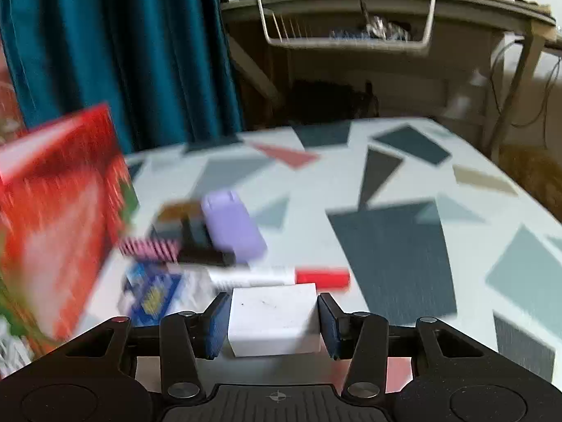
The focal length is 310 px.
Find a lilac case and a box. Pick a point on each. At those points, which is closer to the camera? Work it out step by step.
Lilac case: pixel (232, 229), depth ≈ 25.8 cm
Box: pixel (48, 201), depth ≈ 18.7 cm
Depths: 18.7 < 25.8
Answer: box
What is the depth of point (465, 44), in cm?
73.5
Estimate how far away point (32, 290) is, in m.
0.16
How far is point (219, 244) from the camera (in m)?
0.25
